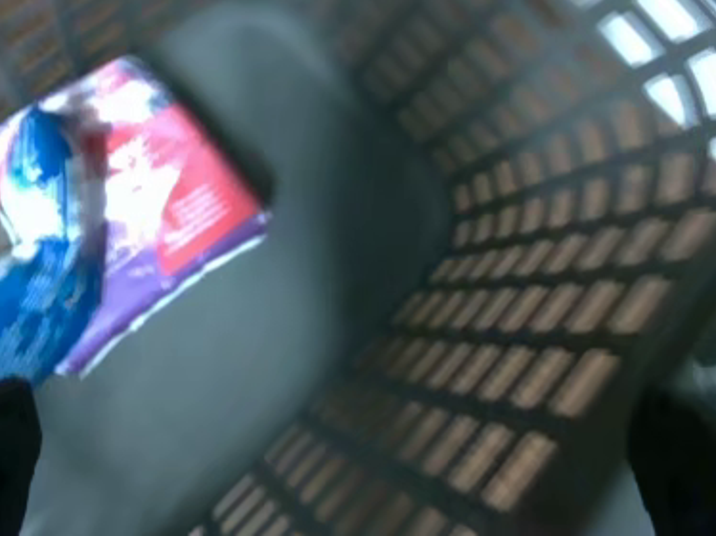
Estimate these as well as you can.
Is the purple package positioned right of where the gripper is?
no
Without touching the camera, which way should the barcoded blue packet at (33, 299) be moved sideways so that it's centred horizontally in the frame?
right
